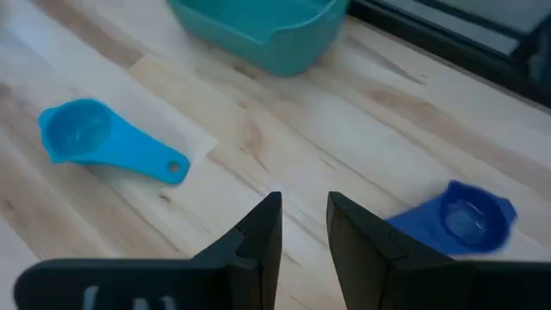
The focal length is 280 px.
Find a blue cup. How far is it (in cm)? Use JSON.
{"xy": [89, 137], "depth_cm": 25.6}
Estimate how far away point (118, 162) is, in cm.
24.1
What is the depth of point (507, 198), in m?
0.241
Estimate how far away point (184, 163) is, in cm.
25.8
